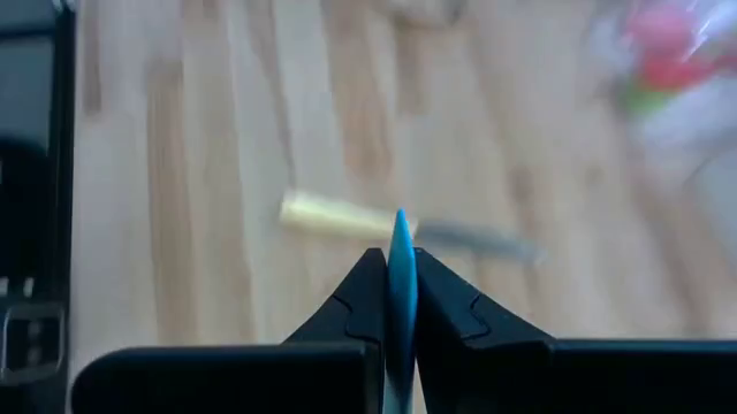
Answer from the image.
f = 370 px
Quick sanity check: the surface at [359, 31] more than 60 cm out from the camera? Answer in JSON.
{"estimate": false}
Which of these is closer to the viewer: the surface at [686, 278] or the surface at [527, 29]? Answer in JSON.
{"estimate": "surface at [686, 278]"}
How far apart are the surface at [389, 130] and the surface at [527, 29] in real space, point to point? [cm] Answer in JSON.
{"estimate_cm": 17.7}
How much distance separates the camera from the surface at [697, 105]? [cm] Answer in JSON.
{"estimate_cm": 34.8}
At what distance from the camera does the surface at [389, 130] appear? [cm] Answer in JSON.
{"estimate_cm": 33.3}
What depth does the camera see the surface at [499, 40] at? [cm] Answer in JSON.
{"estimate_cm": 36.1}
